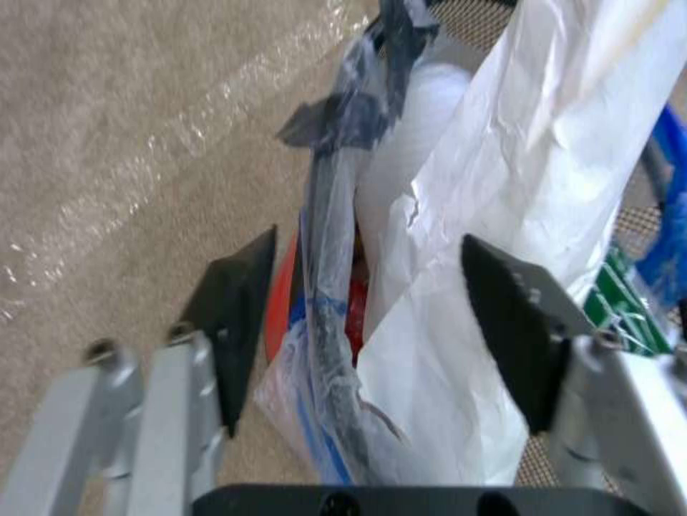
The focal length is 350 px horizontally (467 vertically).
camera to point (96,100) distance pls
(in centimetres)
36
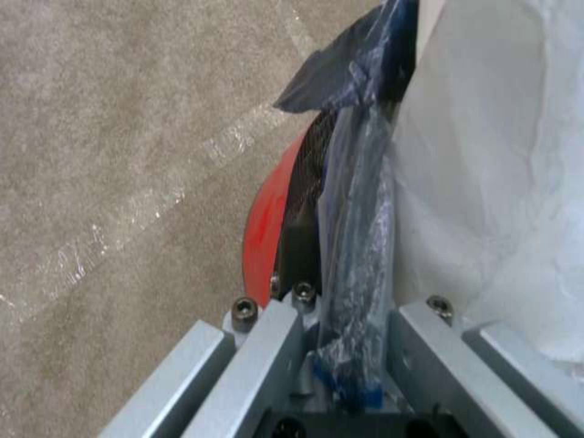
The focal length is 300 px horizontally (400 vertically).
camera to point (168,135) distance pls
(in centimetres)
46
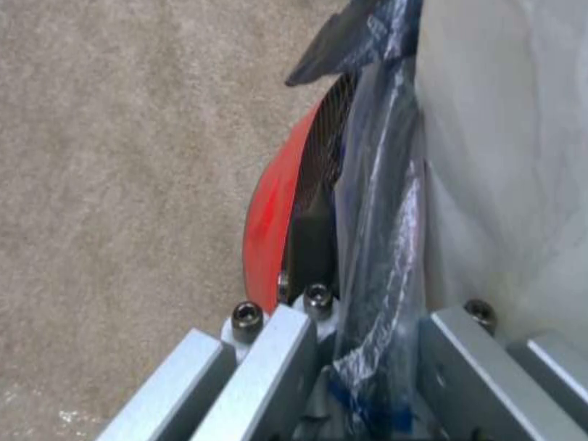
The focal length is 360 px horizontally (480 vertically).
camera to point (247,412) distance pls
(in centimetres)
7
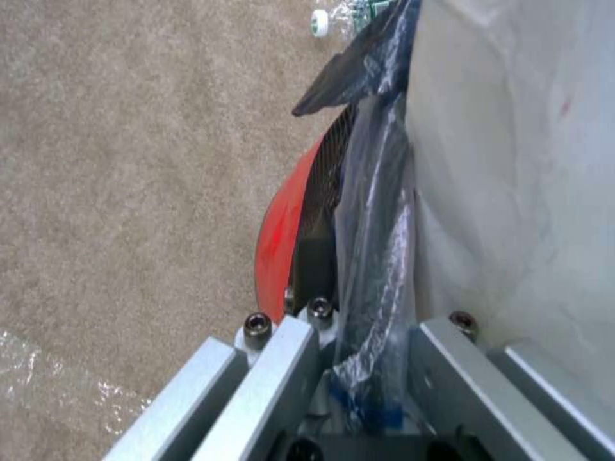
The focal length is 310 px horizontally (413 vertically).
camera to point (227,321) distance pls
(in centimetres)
39
